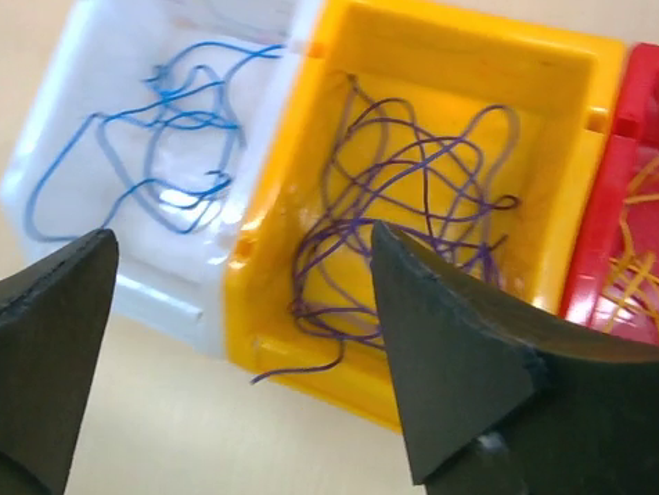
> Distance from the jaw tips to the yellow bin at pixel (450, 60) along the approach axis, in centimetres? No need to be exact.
~12 centimetres
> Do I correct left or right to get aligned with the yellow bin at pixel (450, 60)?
right
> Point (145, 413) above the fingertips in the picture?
no
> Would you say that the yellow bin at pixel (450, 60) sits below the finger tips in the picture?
no
